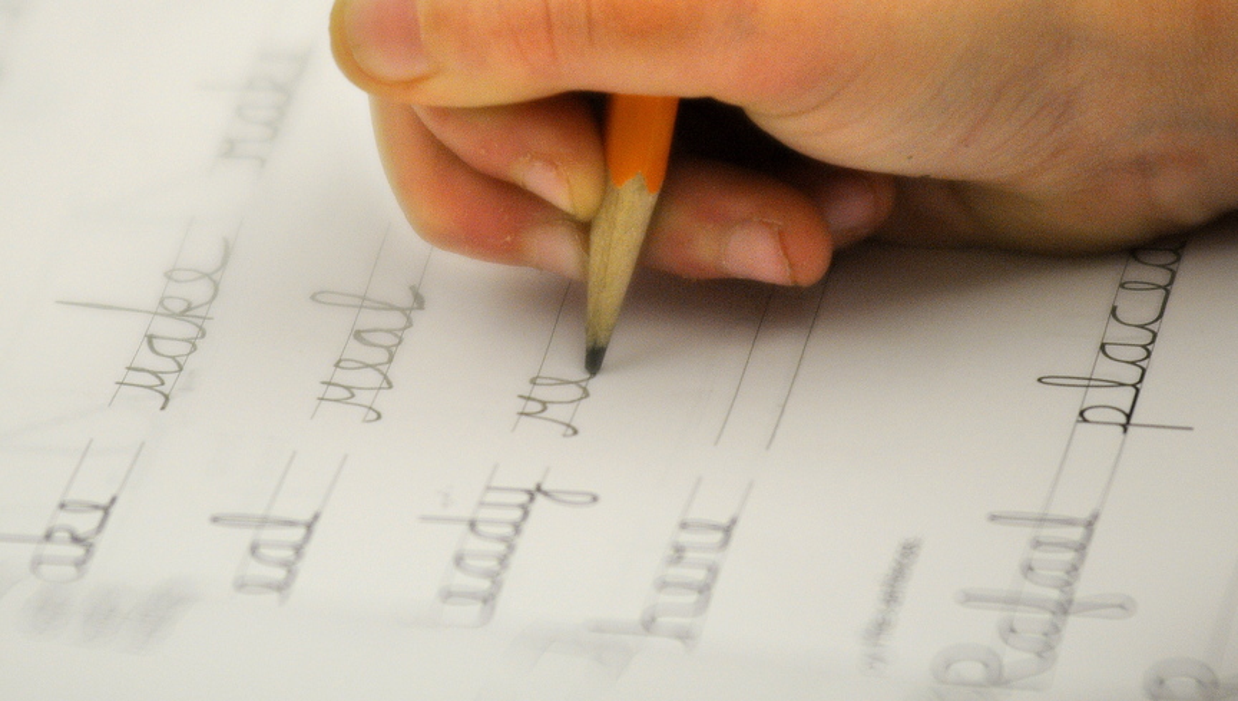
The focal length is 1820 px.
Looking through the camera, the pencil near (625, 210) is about 18.2 centimeters away.
